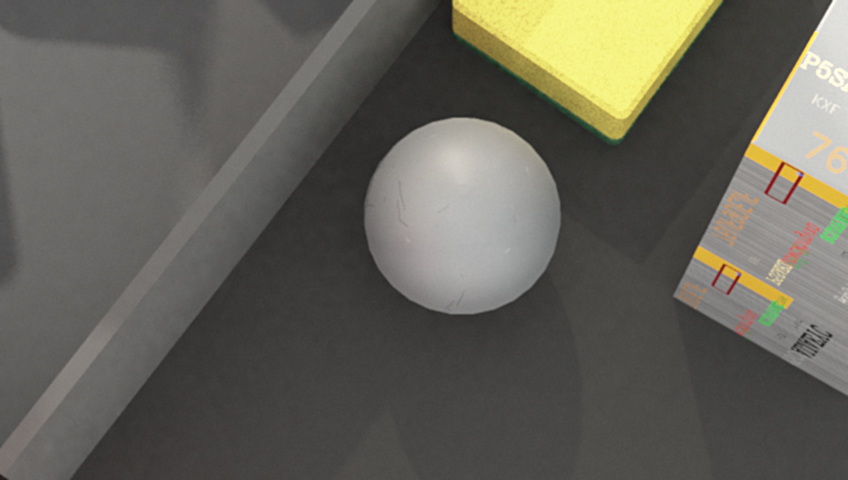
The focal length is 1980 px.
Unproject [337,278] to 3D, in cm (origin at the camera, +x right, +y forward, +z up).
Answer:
(-3.1, 70.4, -1.4)

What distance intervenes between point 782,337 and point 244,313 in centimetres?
18.7

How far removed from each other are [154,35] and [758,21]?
221 millimetres

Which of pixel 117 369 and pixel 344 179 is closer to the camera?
pixel 117 369

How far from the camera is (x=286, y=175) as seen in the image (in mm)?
689

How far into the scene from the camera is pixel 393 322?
0.70m

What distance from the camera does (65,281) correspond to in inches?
27.61

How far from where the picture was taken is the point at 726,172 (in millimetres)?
712

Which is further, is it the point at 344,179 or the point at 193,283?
the point at 344,179

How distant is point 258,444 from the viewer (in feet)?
2.26

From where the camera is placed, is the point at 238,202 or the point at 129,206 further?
the point at 129,206

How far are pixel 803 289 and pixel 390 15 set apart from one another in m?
0.17

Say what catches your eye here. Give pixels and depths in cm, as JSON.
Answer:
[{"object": "ball", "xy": [462, 216], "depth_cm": 64.1}]

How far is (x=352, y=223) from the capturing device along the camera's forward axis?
0.71 m

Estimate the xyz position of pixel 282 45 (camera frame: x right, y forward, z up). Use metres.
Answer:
(-0.052, 0.723, 0.071)

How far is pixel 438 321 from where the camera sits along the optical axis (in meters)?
0.70

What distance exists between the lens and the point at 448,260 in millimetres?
645

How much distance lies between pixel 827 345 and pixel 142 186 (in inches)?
9.70
